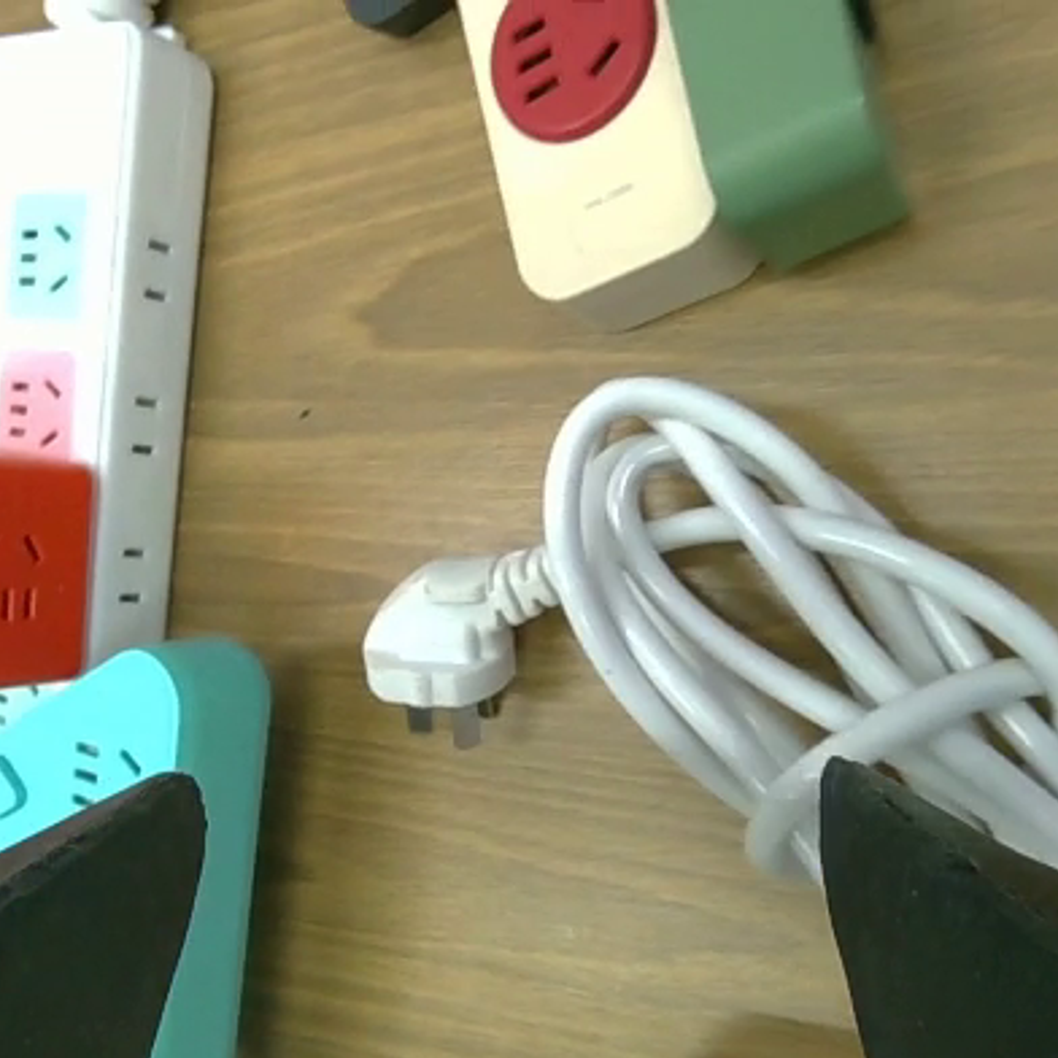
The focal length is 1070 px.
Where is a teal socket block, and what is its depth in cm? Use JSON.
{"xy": [775, 68], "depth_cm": 17.5}
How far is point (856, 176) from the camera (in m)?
0.181
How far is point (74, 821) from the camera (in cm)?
12.2
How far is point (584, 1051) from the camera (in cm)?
25.8
